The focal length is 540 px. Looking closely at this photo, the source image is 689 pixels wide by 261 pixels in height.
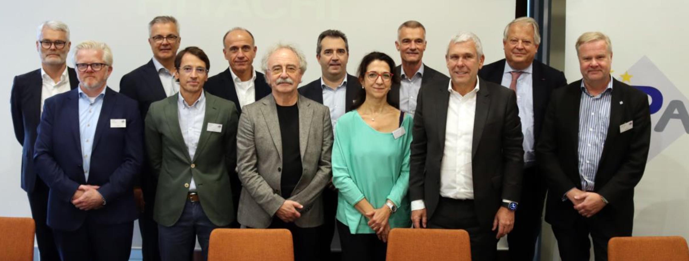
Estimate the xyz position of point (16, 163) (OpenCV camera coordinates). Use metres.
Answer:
(-2.76, 0.27, 4.52)

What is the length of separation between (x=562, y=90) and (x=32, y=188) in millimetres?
3221

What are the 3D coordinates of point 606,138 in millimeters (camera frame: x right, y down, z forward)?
(1391, 43, 2842)

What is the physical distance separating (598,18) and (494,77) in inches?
45.4

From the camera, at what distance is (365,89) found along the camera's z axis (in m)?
2.92

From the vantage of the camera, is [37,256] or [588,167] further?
[37,256]

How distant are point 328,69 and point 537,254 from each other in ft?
7.84

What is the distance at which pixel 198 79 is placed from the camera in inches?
116

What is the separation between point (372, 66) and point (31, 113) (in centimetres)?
216

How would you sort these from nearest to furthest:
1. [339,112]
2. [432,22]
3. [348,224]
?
1. [348,224]
2. [339,112]
3. [432,22]

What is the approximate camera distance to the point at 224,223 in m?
3.00

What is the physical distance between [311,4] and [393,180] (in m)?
2.07

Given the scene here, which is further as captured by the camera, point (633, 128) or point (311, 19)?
point (311, 19)

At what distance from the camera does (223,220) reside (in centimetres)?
300

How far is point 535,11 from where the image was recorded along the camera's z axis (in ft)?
14.0

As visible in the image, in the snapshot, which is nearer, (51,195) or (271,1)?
(51,195)

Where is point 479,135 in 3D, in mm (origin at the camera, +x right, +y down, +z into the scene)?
(663, 22, 2629)

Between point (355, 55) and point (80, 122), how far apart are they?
2145 mm

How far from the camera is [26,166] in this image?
3.32 m

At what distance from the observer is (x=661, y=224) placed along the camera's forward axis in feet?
12.8

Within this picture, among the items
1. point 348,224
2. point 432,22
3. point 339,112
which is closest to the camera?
point 348,224

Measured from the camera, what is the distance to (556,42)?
4109 mm

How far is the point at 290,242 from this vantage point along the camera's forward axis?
2316mm
